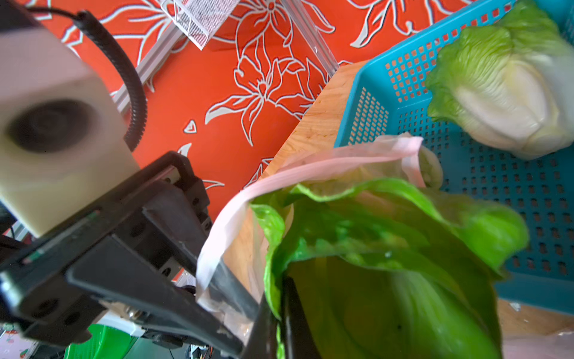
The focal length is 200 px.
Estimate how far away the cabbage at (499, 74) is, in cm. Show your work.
Actual size: about 15.3 cm
Opposite edges: (499, 21), (499, 148)
Size in pixels = 148 - 21 = 127 px
Depth = focal length * actual size / size in pixels = 200 * 15.3 / 127 = 24.1 cm
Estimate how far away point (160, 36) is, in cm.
51.7
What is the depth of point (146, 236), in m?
0.121
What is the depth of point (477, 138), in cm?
24.1
